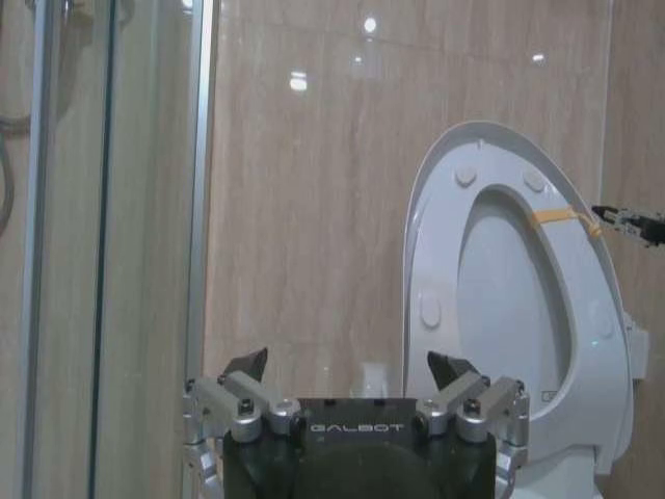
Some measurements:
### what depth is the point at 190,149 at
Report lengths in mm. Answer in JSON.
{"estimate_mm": 741}

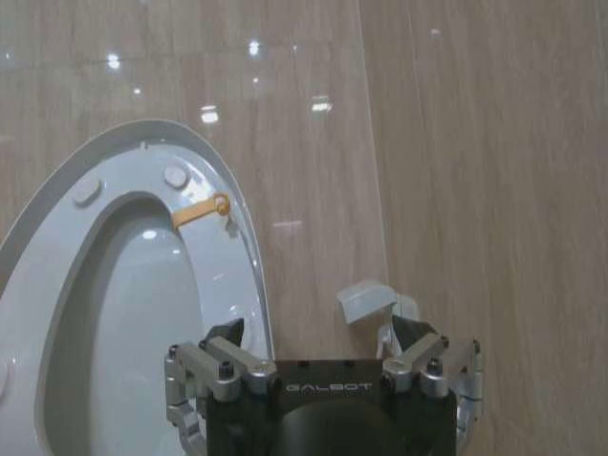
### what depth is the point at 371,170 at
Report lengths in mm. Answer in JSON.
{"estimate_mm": 774}

